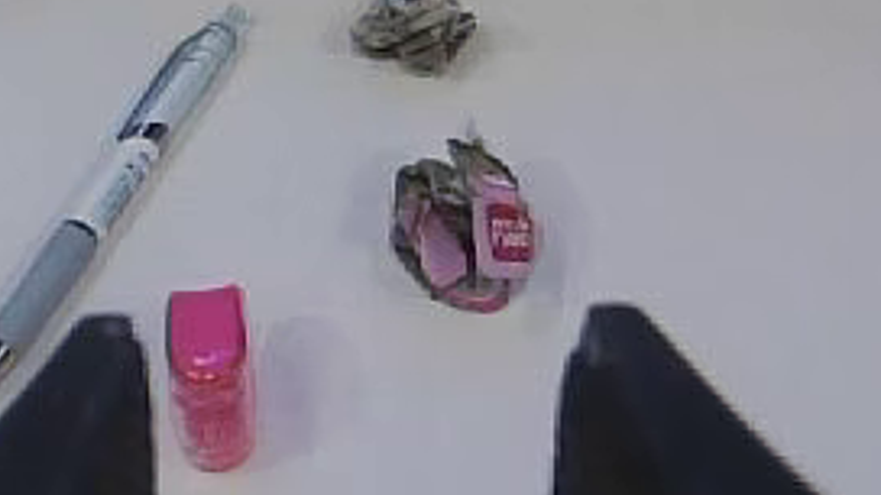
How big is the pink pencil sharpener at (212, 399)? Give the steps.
Real span: about 4.5 cm
Edge pixels: (203, 291), (218, 471)
Span in the image = sqrt((218 - 203)^2 + (471 - 291)^2) = 181 px
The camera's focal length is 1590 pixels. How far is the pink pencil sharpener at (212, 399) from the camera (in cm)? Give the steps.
Depth = focal length * real span / span in the image = 1590 * 4.5 / 181 = 39.5 cm
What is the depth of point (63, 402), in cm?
10.0
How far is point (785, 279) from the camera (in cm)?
42.1
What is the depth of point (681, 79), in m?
0.474
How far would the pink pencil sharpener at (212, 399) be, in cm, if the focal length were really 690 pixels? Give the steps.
Depth = focal length * real span / span in the image = 690 * 4.5 / 181 = 17.2 cm
